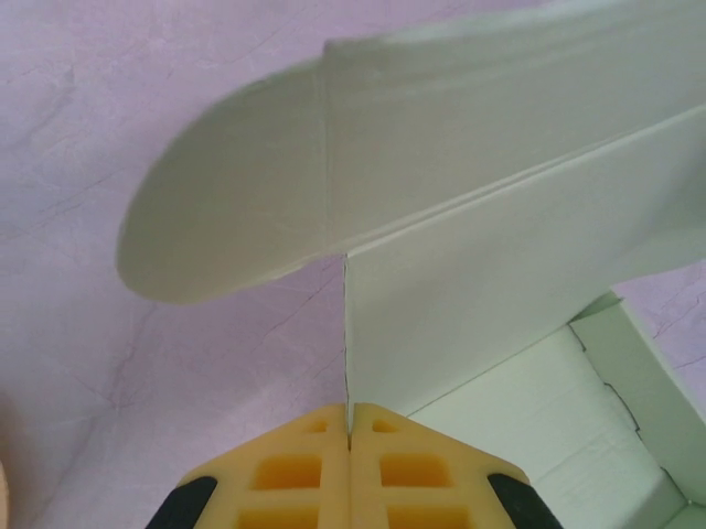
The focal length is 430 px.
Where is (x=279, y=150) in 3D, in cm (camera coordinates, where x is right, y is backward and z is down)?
(-1.1, -6.9, -1.8)

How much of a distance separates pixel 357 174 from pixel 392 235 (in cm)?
2.0

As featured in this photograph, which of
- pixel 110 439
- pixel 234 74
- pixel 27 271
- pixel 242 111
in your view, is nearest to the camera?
pixel 242 111

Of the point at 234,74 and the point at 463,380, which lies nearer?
the point at 463,380

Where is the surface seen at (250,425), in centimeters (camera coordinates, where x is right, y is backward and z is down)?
(-4.5, -20.2, 7.5)

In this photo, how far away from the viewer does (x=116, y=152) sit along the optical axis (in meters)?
0.245

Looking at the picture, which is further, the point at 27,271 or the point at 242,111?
the point at 27,271

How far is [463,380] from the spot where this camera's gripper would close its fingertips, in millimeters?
127

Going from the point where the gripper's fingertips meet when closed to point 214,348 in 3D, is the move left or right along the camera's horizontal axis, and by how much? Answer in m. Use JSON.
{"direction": "left", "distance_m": 0.066}

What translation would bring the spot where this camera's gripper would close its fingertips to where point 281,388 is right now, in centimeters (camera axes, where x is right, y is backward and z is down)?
(-3.2, -11.6, 2.4)

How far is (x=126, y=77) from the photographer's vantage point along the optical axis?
263 mm

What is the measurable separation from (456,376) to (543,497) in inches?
2.88

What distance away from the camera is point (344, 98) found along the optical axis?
6.4 centimetres

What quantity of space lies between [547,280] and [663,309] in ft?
0.461

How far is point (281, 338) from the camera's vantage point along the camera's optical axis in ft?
0.713

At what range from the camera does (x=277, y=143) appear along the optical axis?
2.67 inches

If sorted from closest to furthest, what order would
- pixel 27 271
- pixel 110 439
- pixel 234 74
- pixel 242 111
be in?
pixel 242 111
pixel 110 439
pixel 27 271
pixel 234 74

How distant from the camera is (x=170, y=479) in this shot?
0.626ft

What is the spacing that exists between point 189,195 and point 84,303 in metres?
0.176

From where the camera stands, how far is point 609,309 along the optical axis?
0.670ft

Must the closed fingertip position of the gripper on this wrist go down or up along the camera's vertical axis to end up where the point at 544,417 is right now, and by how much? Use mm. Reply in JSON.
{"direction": "down", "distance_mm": 40}

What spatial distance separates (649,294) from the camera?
9.67 inches

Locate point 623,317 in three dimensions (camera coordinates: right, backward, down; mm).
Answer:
(129, -200, 24)

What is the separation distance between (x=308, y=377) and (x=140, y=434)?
0.263ft

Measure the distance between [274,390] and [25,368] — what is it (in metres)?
0.116

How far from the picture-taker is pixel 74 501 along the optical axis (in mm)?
184

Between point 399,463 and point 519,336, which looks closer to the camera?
point 399,463
